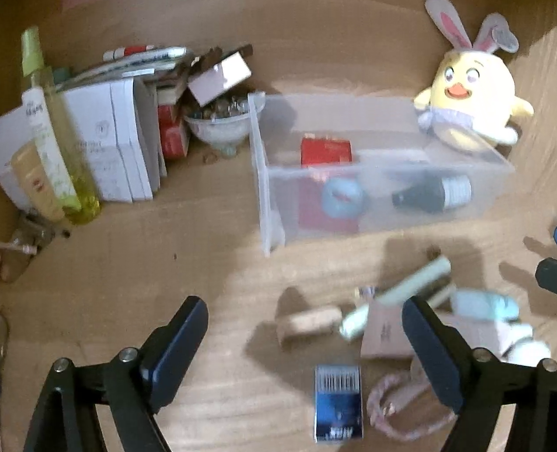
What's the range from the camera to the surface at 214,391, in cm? 14
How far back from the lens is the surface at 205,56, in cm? 28
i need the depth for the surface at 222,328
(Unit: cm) 17
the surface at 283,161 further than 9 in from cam yes
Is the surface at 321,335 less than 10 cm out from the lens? no
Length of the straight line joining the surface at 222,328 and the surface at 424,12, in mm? 516
